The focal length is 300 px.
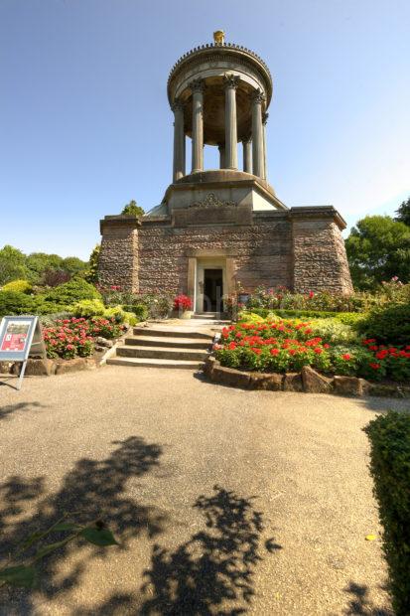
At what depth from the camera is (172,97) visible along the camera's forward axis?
19859 mm

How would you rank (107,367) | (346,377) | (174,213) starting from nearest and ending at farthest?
(346,377) → (107,367) → (174,213)

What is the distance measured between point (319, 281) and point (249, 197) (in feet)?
18.4

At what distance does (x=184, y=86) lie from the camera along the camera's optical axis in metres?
18.4

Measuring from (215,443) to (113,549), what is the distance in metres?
1.68

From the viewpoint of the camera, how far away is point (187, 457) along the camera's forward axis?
3258 millimetres

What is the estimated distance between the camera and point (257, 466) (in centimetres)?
310

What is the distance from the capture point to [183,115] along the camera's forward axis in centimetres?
1952

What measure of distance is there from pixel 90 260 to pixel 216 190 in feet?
28.5

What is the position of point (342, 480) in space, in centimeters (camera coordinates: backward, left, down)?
(-288, -133, 167)

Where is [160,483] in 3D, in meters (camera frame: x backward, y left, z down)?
(-2.81, 0.42, 1.65)

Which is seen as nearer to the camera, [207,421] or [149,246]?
[207,421]

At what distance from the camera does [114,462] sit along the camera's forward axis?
10.2 ft

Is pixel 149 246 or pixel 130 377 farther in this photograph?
pixel 149 246

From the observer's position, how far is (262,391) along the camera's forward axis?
18.5 ft

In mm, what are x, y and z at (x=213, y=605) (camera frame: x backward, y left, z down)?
(-1739, -52, 1737)

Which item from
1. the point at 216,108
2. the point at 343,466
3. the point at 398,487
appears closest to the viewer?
the point at 398,487

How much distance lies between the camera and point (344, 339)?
7102 mm

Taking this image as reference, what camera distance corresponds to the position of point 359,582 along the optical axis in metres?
1.88

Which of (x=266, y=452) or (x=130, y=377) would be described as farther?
(x=130, y=377)

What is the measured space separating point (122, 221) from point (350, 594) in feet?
53.4

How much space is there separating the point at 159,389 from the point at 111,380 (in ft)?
4.18

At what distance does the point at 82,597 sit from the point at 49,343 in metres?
6.59
